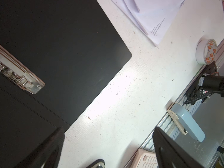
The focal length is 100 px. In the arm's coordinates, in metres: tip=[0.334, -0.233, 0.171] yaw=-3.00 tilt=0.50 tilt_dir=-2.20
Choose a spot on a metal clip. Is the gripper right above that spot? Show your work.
Metal clip: at (14, 67)
Spot straight below the gripper: (82, 92)
Error right in the picture ~ -0.115 m
Error up in the picture ~ 0.058 m
Picture right, in the arm's axes = (cos(yaw), sin(yaw)) = (cos(-3.00), sin(-3.00)) = (-0.990, -0.141)
Picture up, in the arm's axes = (-sin(yaw), cos(yaw)) = (0.141, -0.990)
Move = error right * picture right + error up * picture up = -0.115 * (-0.990, -0.141) + 0.058 * (0.141, -0.990) = (0.122, -0.041) m
New position = tip + move = (0.334, -0.233) + (0.122, -0.041) = (0.456, -0.274) m
Length of the move = sqrt(0.122**2 + (-0.041)**2) = 0.129 m
Lined up (within 0.02 m)? 0.129 >= 0.02, so no
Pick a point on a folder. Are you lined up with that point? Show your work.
Folder: at (64, 36)
Spot straight below the gripper: (82, 92)
Error right in the picture ~ -0.036 m
Error up in the picture ~ 0.118 m
Picture right, in the arm's axes = (cos(yaw), sin(yaw)) = (cos(-3.00), sin(-3.00)) = (-0.990, -0.141)
Picture up, in the arm's axes = (-sin(yaw), cos(yaw)) = (0.141, -0.990)
Move = error right * picture right + error up * picture up = -0.036 * (-0.990, -0.141) + 0.118 * (0.141, -0.990) = (0.052, -0.112) m
New position = tip + move = (0.334, -0.233) + (0.052, -0.112) = (0.386, -0.345) m
Length of the move = sqrt(0.052**2 + (-0.112)**2) = 0.123 m
Lined up (within 0.02 m)? 0.123 >= 0.02, so no
